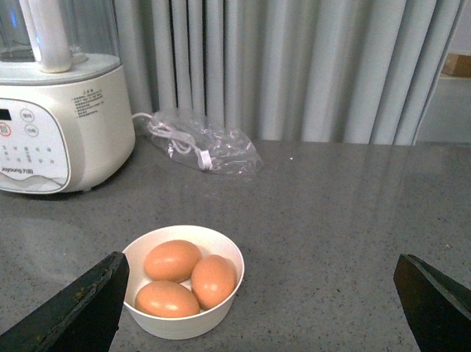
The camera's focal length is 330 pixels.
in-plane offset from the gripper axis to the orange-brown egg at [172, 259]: Left 6.3cm, then down 15.1cm.
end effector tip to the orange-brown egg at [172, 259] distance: 23.4cm.
